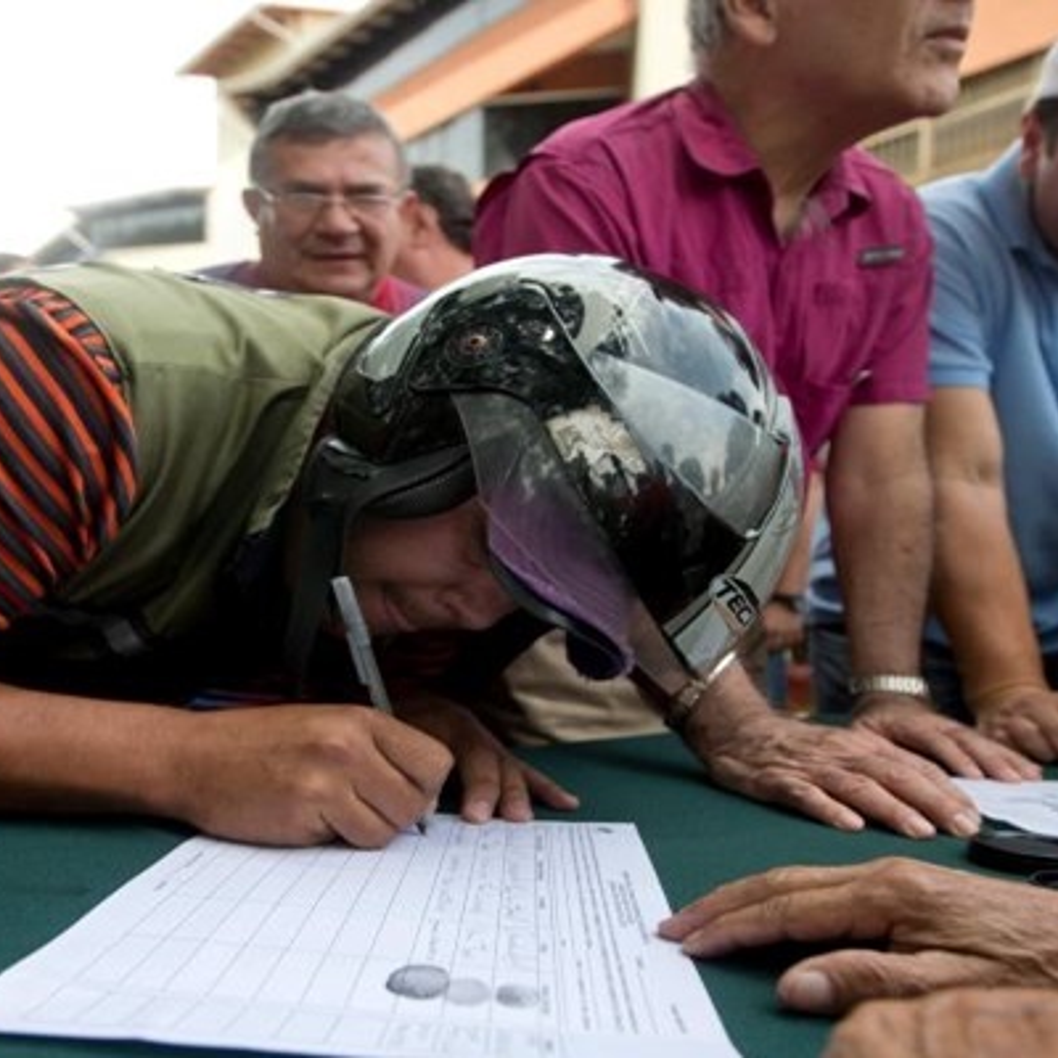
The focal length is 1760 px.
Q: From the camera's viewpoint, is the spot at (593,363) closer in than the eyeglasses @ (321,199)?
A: Yes
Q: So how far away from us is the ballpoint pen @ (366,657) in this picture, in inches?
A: 37.2in
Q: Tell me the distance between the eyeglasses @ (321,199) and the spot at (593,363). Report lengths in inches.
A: 41.5in
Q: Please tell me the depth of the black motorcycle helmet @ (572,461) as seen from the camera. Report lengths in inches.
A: 35.0in
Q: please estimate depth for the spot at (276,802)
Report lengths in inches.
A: 35.0in
